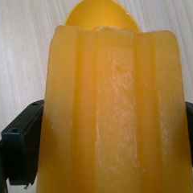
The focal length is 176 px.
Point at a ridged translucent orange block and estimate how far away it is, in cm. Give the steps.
Position in the image: (113, 117)
Edges: (44, 109), (185, 109)
Span in the image = 185 - 44 = 141 px
Real span ≈ 6.3 cm
Distance from the camera = focal length · real span / span in the image = 176 · 6.3 / 141 = 7.9 cm
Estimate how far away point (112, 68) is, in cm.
7.9
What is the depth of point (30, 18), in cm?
20.6
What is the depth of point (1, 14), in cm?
20.5
